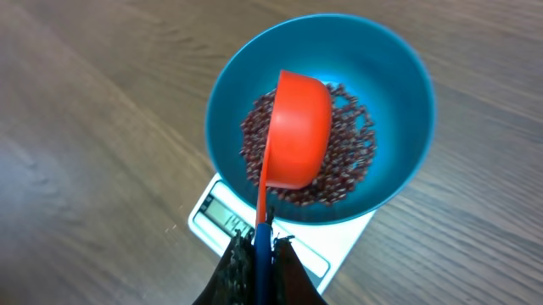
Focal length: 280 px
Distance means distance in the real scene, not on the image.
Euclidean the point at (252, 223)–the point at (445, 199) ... 0.184 m
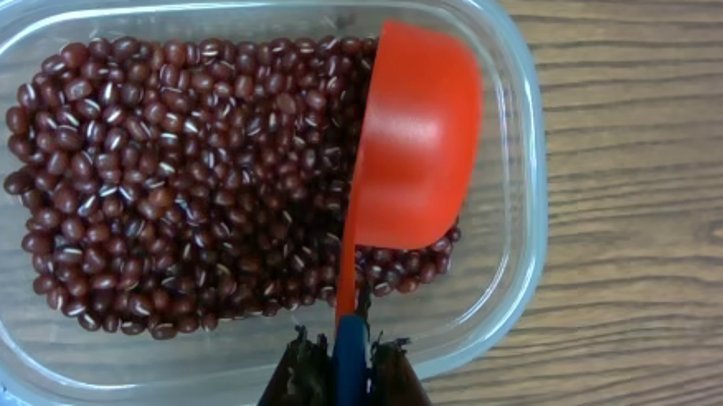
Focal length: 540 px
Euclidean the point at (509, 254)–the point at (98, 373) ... 0.157 m
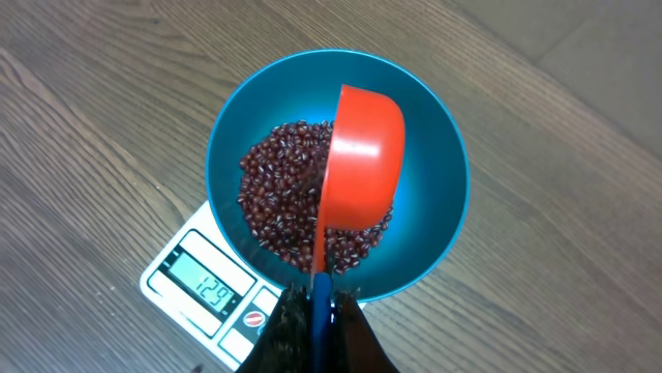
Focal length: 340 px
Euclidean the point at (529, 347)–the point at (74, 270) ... 0.392 m
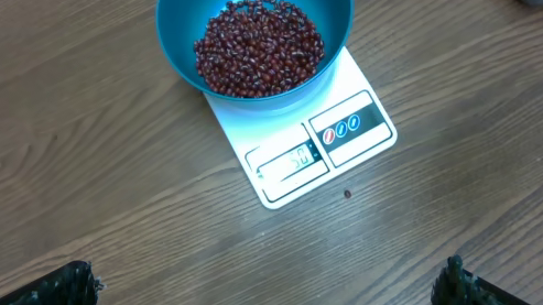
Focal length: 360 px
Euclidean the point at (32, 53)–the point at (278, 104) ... 0.322 m
